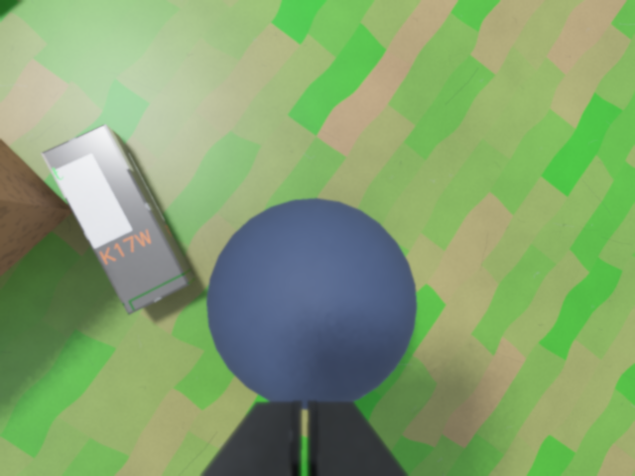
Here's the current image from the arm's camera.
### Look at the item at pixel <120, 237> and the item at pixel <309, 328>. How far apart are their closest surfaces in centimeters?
approximately 0.9 centimeters

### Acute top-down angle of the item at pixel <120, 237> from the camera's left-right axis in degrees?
approximately 63°

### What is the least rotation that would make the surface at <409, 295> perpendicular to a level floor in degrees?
approximately 36°

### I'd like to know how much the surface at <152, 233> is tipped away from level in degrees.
approximately 0°

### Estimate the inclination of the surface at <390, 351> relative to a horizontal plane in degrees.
approximately 41°

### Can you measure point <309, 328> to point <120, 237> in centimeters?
approximately 7.6 centimeters

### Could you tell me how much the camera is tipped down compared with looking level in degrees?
approximately 81°

